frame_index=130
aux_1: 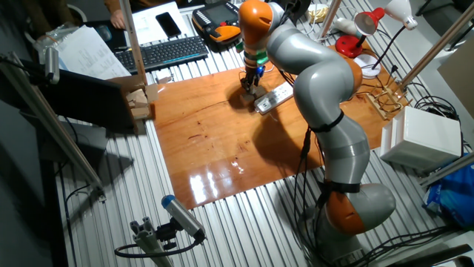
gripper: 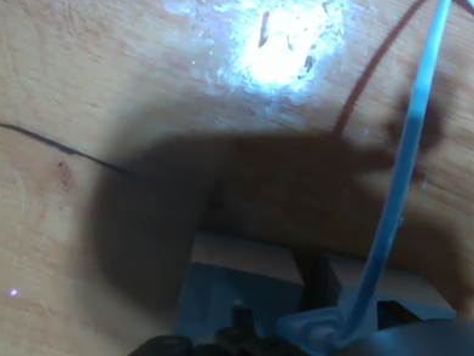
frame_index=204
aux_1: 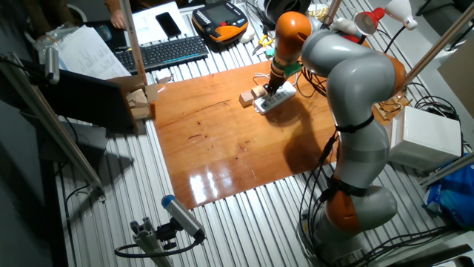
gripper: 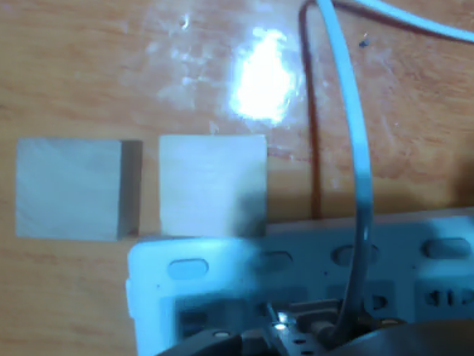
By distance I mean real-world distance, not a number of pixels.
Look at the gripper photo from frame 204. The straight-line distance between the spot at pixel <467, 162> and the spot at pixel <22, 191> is 22.6 cm.
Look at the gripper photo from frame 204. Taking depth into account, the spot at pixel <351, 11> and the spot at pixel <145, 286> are 17.9 cm apart.
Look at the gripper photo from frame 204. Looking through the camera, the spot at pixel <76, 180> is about 25.1 cm away.
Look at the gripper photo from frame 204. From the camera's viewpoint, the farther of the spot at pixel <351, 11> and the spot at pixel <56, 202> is the spot at pixel <351, 11>.
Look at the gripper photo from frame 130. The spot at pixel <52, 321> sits 28.2 cm from the camera.
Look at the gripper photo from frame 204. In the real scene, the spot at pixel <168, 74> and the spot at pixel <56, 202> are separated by 9.5 cm, point to point.
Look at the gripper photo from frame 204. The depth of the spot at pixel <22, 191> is 25.1 cm.
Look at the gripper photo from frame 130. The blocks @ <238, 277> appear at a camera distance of 22.5 cm.
